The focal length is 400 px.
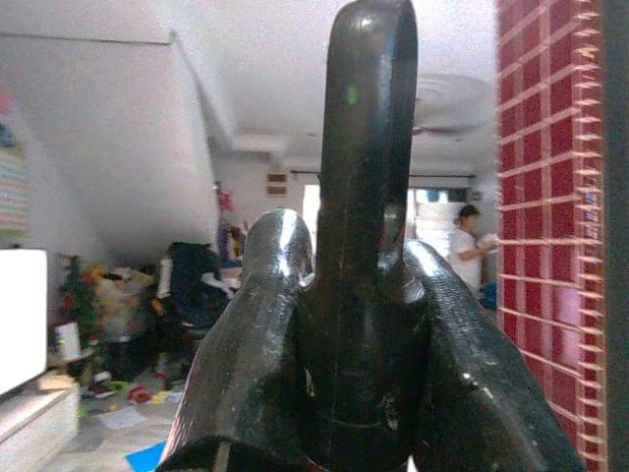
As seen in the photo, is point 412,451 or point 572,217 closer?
point 412,451

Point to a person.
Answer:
(470, 251)

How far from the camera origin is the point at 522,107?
550 millimetres

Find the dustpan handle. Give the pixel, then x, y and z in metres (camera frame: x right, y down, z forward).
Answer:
(361, 128), at (0.006, -0.015, 0.057)

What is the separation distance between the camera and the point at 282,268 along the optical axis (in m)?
0.073

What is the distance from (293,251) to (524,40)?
0.613m

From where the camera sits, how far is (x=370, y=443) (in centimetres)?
6.2

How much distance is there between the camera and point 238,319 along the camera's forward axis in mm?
60

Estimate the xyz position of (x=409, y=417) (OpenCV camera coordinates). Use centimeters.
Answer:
(1.4, 2.9, 6.3)

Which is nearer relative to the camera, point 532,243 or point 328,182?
point 328,182

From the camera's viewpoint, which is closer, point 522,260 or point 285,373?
point 285,373

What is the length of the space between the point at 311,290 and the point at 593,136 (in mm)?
509

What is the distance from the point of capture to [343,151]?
58mm

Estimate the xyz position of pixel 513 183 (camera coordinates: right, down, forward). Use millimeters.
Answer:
(276, -72, 567)

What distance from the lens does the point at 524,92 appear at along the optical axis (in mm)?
546

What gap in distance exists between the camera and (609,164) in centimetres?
44.5

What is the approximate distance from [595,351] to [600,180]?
0.188m

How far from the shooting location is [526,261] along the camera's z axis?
53.4cm
